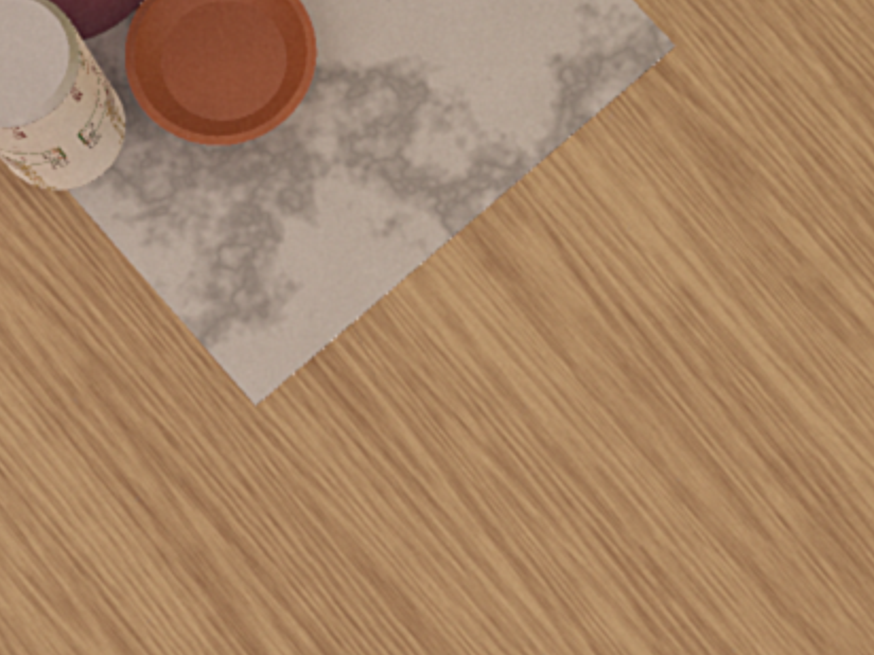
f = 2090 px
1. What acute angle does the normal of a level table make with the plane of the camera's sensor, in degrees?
79 deg
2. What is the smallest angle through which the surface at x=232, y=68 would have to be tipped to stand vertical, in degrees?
90 deg
